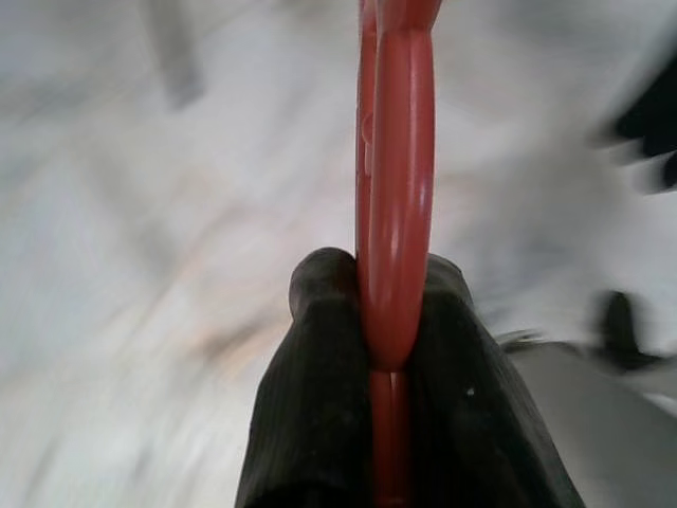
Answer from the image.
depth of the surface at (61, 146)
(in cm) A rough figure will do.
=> 79 cm
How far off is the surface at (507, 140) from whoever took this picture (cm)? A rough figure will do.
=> 76 cm
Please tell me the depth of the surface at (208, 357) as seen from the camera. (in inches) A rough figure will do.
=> 28 in
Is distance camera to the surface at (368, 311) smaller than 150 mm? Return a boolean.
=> True
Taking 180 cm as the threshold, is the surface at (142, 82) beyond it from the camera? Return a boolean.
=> False
